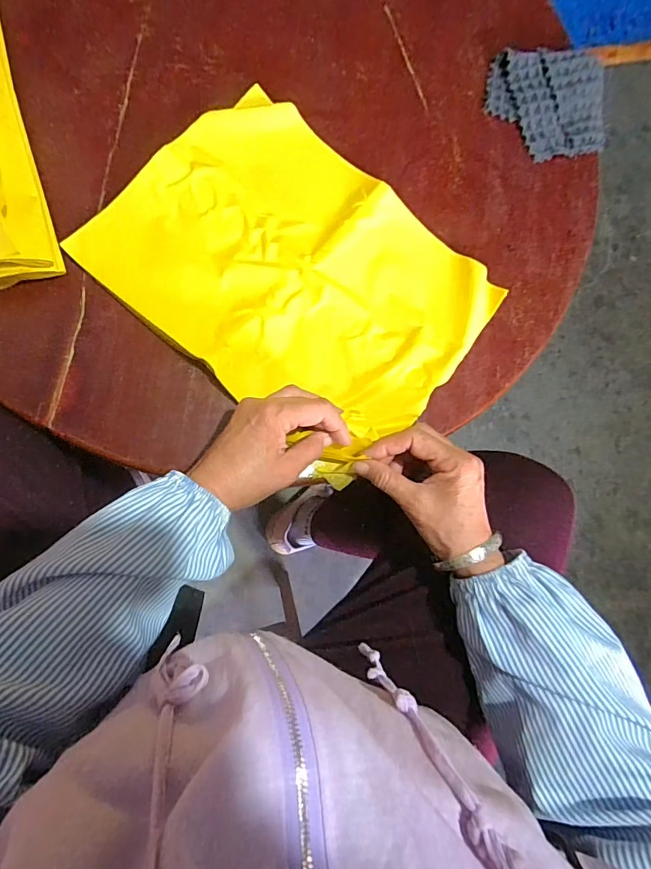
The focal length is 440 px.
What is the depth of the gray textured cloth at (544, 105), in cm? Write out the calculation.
Endpoints: (484, 104), (604, 104)
Physical size ≈ 13.0 cm
Size in the image = 604 - 484 = 120 px
Distance = focal length * physical size / size in the image = 440 * 13.0 / 120 = 47.7 cm
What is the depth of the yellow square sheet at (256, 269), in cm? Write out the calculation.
Endpoints: (145, 164), (428, 402)
Physical size ≈ 35.3 cm
Size in the image = sqrt((428 - 145)^2 + (402 - 164)^2) = 370 px
Distance = focal length * physical size / size in the image = 440 * 35.3 / 370 = 42.0 cm
